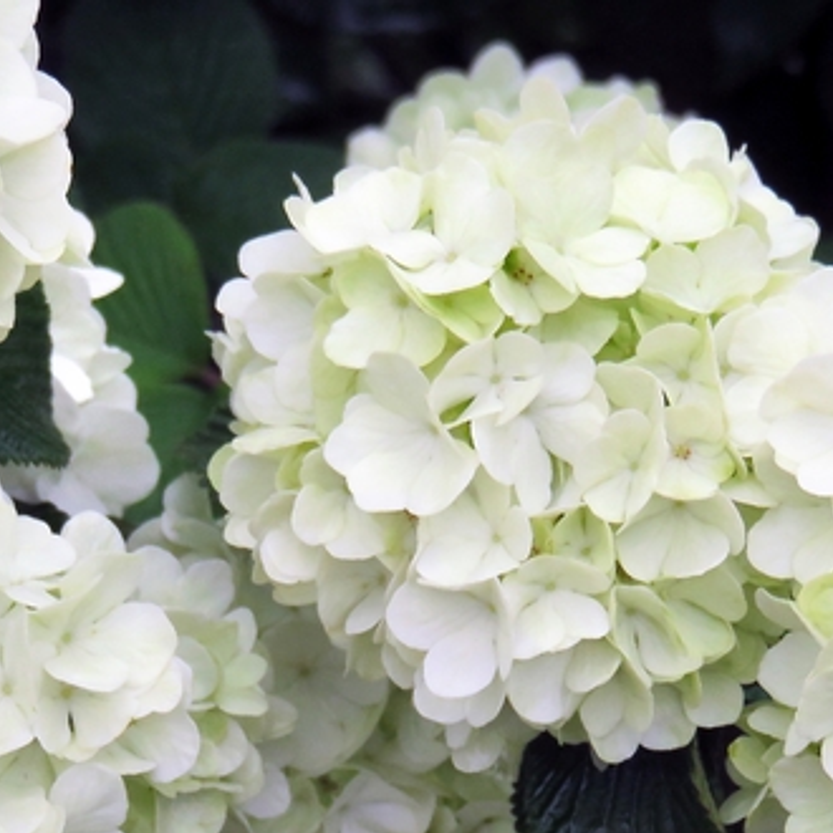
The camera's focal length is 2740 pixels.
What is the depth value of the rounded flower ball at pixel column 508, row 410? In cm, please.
32.6cm

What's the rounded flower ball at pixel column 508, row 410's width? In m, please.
0.079m

